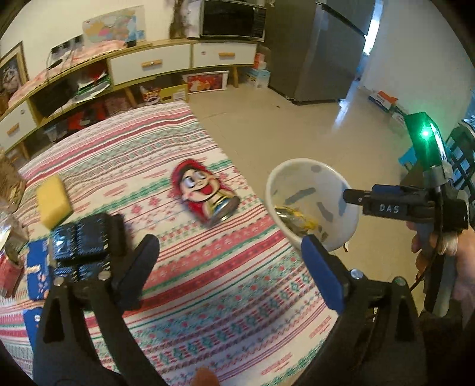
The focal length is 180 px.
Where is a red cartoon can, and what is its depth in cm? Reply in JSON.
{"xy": [205, 195], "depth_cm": 19.6}
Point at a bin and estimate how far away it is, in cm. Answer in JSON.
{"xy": [332, 175], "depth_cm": 32.9}
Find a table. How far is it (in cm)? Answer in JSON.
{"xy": [237, 296], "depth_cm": 17.2}
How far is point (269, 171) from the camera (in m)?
0.740
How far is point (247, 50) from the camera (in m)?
0.986
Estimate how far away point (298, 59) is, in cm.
95.1
